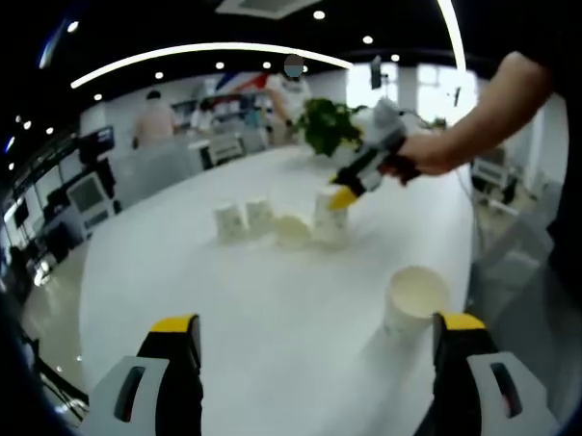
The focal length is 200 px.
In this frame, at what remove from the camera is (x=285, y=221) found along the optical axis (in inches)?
14.99

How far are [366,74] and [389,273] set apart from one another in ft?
19.815

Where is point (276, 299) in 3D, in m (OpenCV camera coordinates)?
(-0.025, 0.125, 0.297)

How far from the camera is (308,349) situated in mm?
218

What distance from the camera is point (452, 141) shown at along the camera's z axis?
22.0 cm

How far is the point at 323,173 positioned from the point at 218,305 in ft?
2.102

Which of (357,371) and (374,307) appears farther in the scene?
(374,307)

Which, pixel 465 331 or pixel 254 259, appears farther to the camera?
pixel 254 259

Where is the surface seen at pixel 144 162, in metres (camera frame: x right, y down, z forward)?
(-0.767, -0.296, 0.834)

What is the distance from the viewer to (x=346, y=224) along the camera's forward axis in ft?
1.171

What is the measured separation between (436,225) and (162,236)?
733 mm

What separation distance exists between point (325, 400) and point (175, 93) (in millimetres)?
5479

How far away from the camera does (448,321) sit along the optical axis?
2.79 inches

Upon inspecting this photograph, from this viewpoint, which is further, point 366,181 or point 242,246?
point 242,246

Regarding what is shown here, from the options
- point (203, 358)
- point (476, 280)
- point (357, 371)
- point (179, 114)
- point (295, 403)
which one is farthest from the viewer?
point (179, 114)

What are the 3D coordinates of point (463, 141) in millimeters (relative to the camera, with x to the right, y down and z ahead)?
(249, -119, 206)

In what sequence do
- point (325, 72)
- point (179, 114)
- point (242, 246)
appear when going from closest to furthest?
point (242, 246) → point (179, 114) → point (325, 72)

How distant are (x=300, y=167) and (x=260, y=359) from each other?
795mm

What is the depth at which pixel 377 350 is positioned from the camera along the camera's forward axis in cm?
19.9

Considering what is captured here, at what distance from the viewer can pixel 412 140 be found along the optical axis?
0.871 ft

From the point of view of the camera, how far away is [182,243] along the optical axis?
0.463m

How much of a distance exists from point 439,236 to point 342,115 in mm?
568

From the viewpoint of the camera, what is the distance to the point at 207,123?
3.520 m
